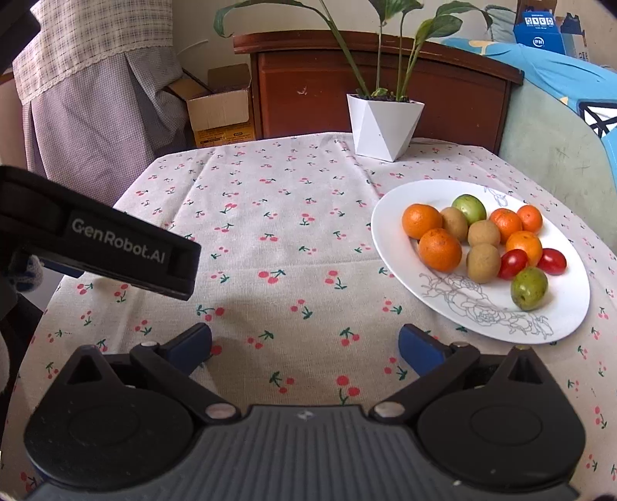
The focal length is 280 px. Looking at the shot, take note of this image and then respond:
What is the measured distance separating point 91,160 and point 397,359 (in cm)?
57.6

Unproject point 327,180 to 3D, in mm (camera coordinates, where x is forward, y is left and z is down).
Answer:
(310, -26, -87)

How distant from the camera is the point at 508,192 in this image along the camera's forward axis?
11.63 inches

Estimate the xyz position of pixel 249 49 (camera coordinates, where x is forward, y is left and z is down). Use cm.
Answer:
(32.0, 7.7, -29.4)

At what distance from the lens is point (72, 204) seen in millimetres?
62

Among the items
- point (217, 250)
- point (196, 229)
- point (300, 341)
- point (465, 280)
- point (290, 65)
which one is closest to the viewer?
point (300, 341)

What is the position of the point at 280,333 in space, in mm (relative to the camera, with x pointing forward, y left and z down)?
(158, 13, 42)

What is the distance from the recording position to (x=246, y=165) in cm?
35.0

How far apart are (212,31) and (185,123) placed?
0.368 metres

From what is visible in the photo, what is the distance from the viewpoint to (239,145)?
0.410 metres

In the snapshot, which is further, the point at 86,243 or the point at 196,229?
the point at 196,229

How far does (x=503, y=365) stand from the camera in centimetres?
6.5

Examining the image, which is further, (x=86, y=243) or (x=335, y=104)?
(x=335, y=104)

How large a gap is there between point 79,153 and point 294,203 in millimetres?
455

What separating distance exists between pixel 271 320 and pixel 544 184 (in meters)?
0.485

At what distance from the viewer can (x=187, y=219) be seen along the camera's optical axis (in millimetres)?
250

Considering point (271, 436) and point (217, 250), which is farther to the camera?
point (217, 250)

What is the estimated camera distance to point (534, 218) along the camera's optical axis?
0.198 metres

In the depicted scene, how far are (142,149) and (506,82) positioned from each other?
67.9 cm

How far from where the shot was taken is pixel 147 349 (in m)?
0.080

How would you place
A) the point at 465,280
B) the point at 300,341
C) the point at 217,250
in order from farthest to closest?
the point at 217,250 → the point at 465,280 → the point at 300,341

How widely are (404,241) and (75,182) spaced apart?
0.580 m

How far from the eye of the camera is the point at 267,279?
0.189m
